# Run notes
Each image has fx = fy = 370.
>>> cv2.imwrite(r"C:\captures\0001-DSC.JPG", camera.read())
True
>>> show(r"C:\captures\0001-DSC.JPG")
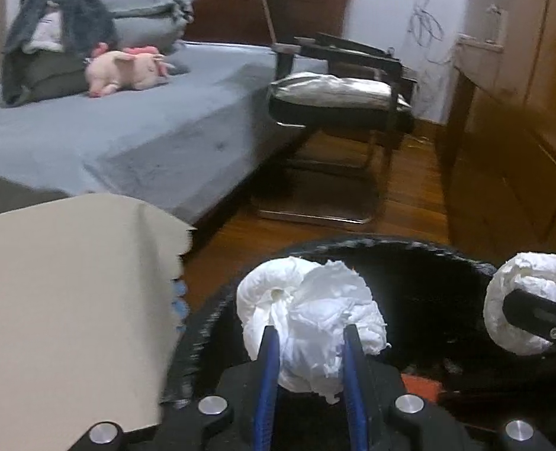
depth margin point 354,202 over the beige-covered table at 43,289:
117.1 cm.
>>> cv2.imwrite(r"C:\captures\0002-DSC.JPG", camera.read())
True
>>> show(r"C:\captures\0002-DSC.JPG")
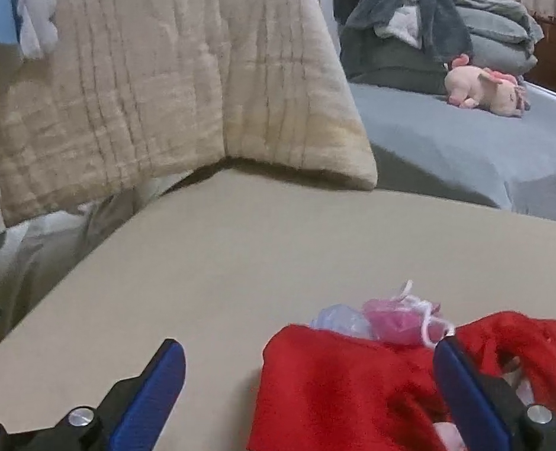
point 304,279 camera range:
29.3 cm.
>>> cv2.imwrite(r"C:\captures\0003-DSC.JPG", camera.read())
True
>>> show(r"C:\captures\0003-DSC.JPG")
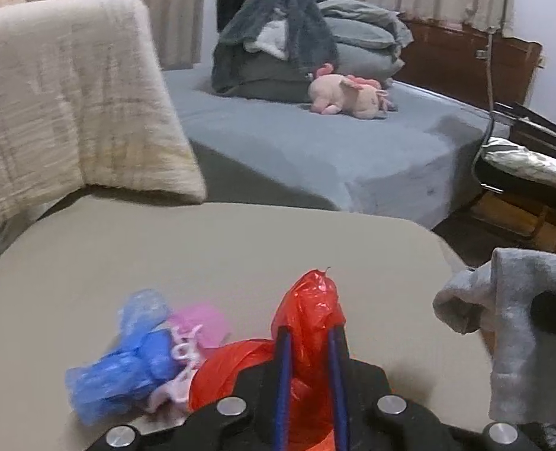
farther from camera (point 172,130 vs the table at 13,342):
Point 172,130.
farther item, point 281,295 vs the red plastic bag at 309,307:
Point 281,295.
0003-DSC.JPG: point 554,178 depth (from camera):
97.3 cm.
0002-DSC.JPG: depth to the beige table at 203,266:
31.0 cm.
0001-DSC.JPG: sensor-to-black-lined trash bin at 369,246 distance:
33.9 cm.
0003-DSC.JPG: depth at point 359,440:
6.7 cm.
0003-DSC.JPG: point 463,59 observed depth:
210.7 cm.
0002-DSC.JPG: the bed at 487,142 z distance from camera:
73.6 cm.
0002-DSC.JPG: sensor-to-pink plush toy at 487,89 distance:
102.1 cm.
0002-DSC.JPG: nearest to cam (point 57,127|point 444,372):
Point 444,372.
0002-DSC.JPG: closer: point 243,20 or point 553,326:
Point 553,326.
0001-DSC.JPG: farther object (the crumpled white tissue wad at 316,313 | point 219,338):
Point 219,338.
